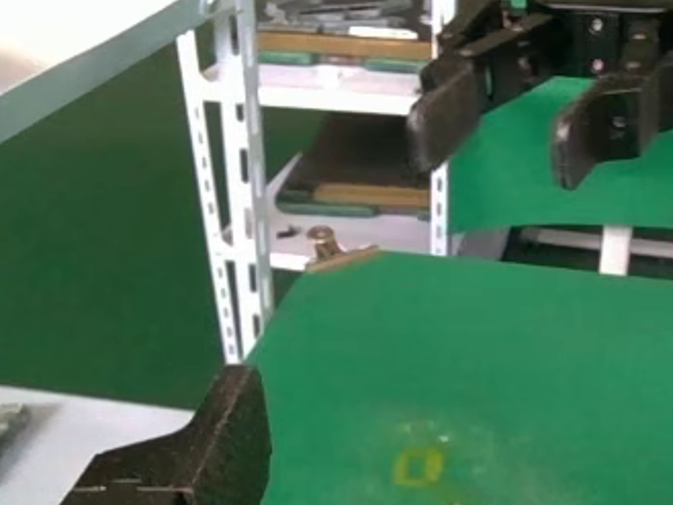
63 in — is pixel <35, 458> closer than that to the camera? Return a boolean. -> true
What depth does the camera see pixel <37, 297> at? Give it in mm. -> about 2270 mm
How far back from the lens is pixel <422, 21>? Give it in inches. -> about 68.0 in
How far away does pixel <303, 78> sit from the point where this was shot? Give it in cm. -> about 162.2 cm
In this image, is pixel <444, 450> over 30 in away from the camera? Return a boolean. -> false
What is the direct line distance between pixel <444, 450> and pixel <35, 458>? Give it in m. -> about 0.366 m
